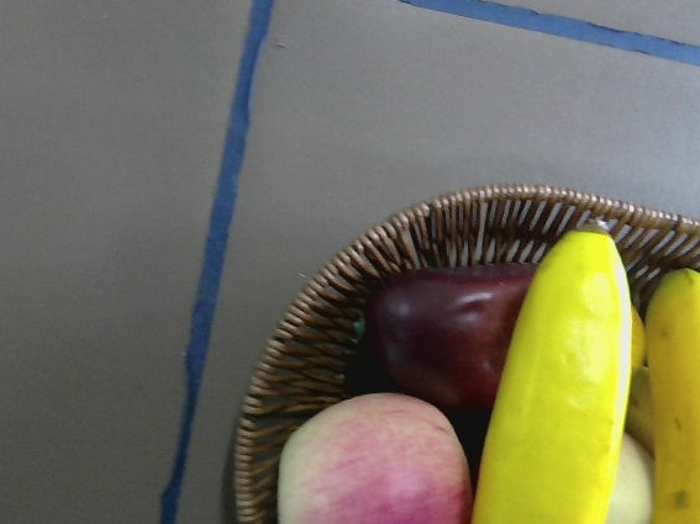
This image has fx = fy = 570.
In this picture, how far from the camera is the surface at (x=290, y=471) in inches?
8.1 inches
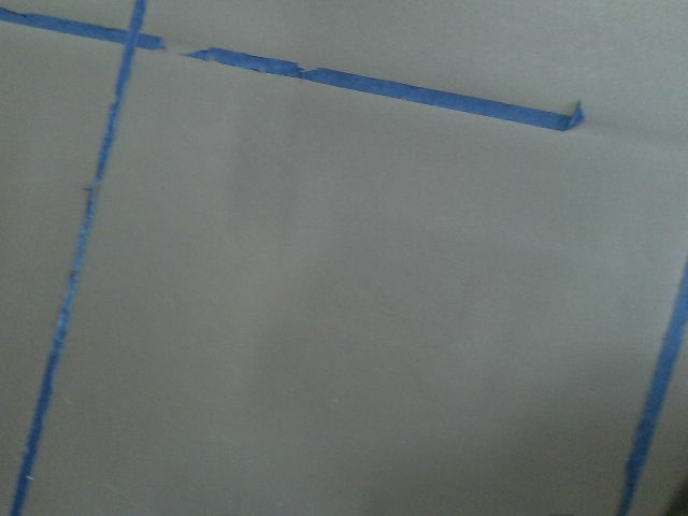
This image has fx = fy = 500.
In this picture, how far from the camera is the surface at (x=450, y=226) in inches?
12.5 inches
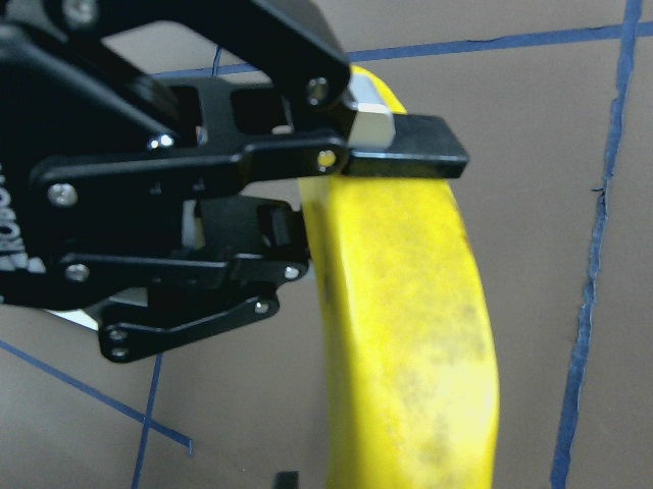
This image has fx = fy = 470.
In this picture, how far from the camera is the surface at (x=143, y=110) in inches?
3.8 inches
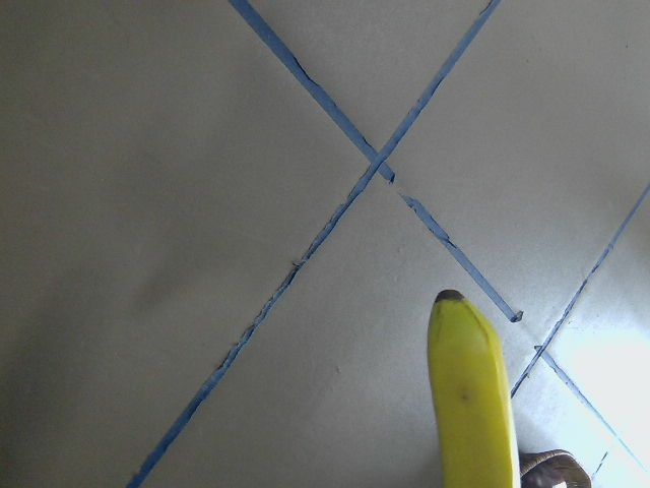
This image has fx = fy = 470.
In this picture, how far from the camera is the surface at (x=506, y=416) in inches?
7.7 inches
